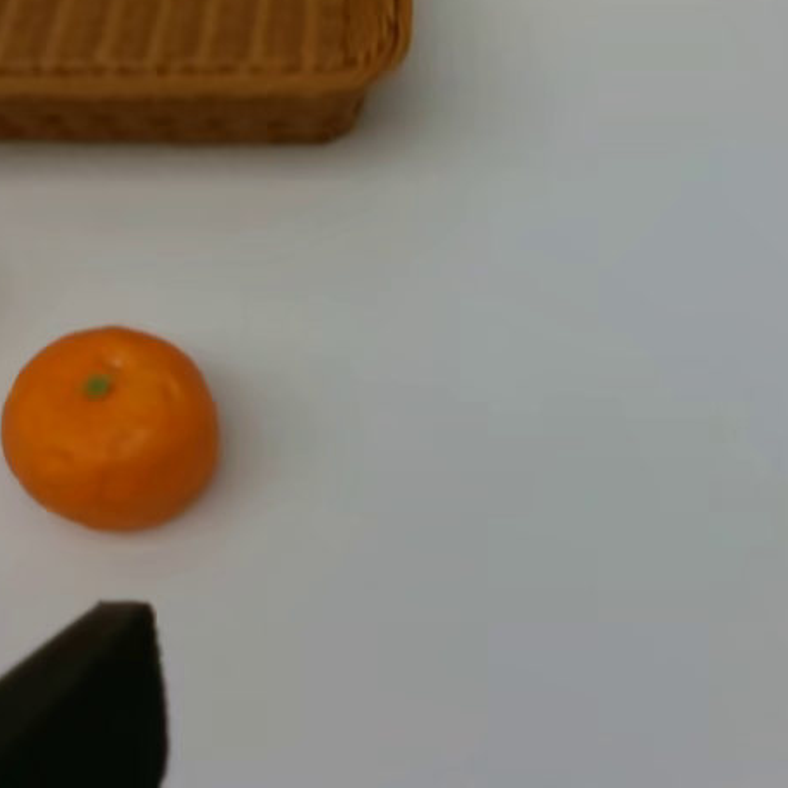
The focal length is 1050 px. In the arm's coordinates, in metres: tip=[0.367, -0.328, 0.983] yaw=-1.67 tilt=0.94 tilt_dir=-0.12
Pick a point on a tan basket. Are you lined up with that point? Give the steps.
Tan basket: pixel (143, 112)
Spot straight below the gripper: below the picture
Offset right in the picture ≈ -0.134 m
Offset up in the picture ≈ 0.295 m
Picture right, in the arm's axes = (cos(yaw), sin(yaw)) = (cos(-1.67), sin(-1.67)) = (-0.099, -0.995)
Picture up, in the arm's axes = (-sin(yaw), cos(yaw)) = (0.995, -0.099)
Move = offset right · picture right + offset up · picture up = -0.134 · (-0.099, -0.995) + 0.295 · (0.995, -0.099) = (0.307, 0.104) m
Goal = tip + move = (0.367, -0.328) + (0.307, 0.104) = (0.674, -0.224) m
Length of the move = √(0.307² + 0.104²) = 0.324 m
Lined up (within 0.02 m)? 0.324 ≥ 0.02, so no
